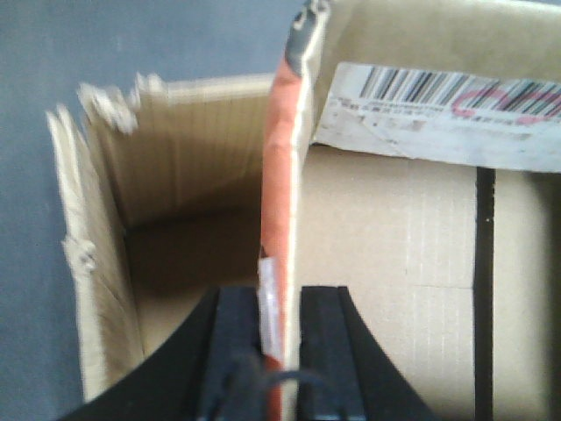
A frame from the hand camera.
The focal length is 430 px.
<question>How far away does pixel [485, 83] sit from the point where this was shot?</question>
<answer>13.9cm</answer>
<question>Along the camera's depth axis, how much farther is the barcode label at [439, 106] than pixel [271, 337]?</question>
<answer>6.8cm</answer>
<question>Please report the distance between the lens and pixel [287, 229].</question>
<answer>9.5cm</answer>
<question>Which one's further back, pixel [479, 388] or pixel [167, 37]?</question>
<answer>Pixel [167, 37]</answer>
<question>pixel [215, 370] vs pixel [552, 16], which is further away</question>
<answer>Pixel [552, 16]</answer>
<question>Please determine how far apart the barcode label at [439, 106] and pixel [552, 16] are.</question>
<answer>4.3cm</answer>
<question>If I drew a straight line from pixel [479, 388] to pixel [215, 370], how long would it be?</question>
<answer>21.7cm</answer>
